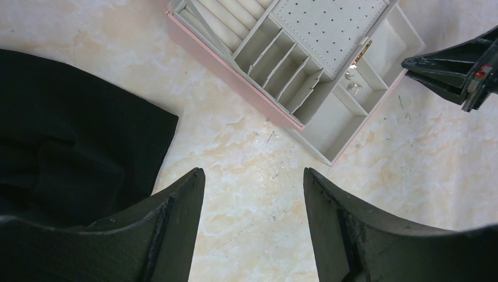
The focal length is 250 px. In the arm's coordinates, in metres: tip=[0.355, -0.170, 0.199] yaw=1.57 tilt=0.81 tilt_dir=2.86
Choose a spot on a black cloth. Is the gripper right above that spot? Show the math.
Black cloth: pixel (87, 135)
Going straight down, the gripper lands at: (213, 142)
Gap right in the picture ≈ -0.129 m
Gap up in the picture ≈ 0.015 m
Picture right, in the arm's axes = (cos(yaw), sin(yaw)) = (cos(1.57), sin(1.57)) = (0.001, 1.000)
Picture up, in the arm's axes = (-sin(yaw), cos(yaw)) = (-1.000, 0.001)
Move = gap right × picture right + gap up × picture up = -0.129 × (0.001, 1.000) + 0.015 × (-1.000, 0.001) = (-0.015, -0.129) m
Goal = tip + move = (0.355, -0.170) + (-0.015, -0.129) = (0.340, -0.299) m
Length of the move = √((-0.015)² + (-0.129)²) = 0.130 m
Lined up (within 0.02 m)? 0.130 ≥ 0.02, so no
